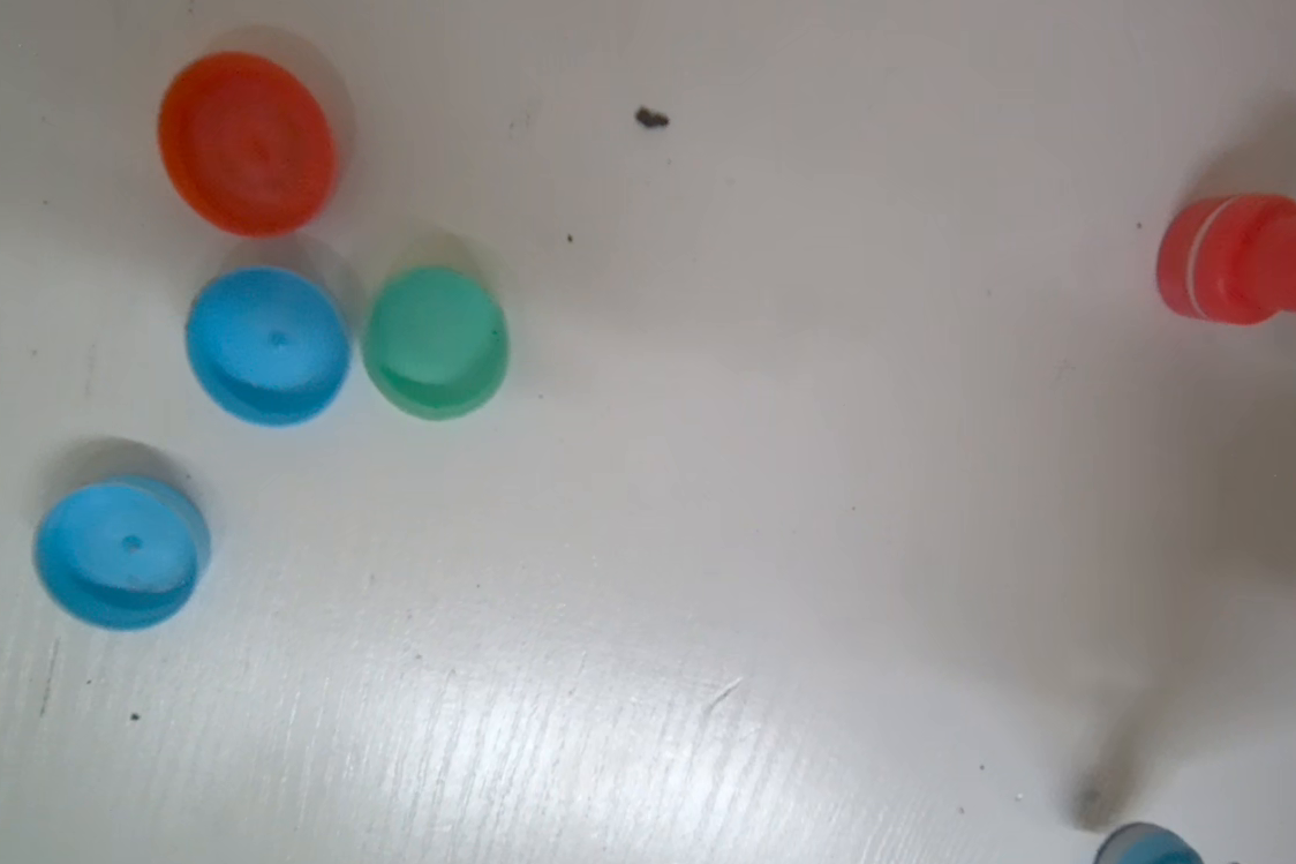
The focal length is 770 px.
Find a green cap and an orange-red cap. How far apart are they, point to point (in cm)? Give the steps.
Green cap: at (437, 342), depth ≈ 14.6 cm
Orange-red cap: at (247, 145), depth ≈ 13.1 cm
Difference across the image ≈ 4.0 cm
Depth difference = 14.6 - 13.1 = 1.5 cm
Total distance = √(difference across the image² + depth difference²) = √(4.0² + 1.5²) = 4.3 cm
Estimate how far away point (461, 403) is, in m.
0.147
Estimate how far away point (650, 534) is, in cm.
16.9
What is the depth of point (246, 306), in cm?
13.5
